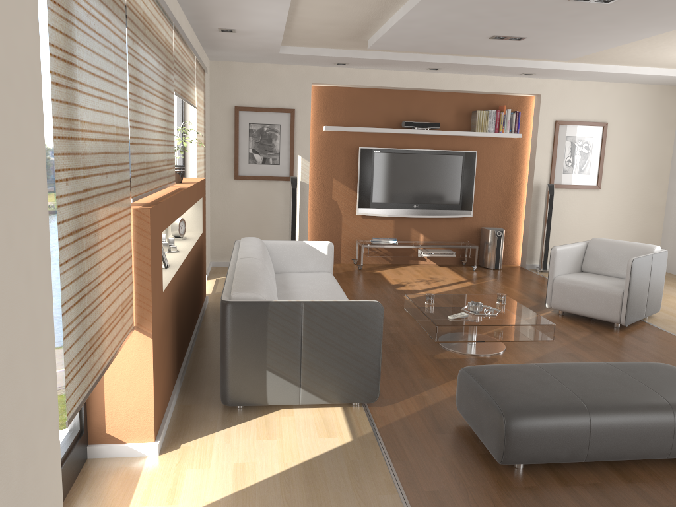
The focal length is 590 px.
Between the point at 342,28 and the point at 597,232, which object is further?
the point at 597,232

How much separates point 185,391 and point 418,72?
526cm

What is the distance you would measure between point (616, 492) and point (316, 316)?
5.52ft

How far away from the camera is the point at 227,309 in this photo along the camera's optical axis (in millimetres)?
3199

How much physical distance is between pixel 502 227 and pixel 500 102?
1.68m

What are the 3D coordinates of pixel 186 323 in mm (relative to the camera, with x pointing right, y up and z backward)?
(-1061, -492, -4098)

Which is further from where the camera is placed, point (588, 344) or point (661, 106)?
point (661, 106)

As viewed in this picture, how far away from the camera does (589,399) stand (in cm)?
283

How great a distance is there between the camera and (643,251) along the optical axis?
558cm

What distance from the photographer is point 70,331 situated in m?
1.79

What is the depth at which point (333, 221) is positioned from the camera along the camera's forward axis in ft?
25.6

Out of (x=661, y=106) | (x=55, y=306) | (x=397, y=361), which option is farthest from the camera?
(x=661, y=106)

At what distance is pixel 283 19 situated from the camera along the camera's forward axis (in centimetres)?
468

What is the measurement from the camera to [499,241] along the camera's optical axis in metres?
7.78

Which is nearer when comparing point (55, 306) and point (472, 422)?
point (55, 306)

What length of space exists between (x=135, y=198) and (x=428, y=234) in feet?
18.8

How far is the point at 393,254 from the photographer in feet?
25.3

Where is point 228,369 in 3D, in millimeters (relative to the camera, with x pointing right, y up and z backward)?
(-611, -644, -3254)

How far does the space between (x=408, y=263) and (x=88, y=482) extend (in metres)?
5.89

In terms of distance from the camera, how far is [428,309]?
454cm

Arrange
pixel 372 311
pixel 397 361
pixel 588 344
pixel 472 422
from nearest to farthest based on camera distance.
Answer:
pixel 472 422 < pixel 372 311 < pixel 397 361 < pixel 588 344

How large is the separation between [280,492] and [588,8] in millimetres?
3677

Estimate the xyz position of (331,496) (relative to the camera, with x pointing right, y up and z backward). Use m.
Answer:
(-0.03, -1.06, -2.56)
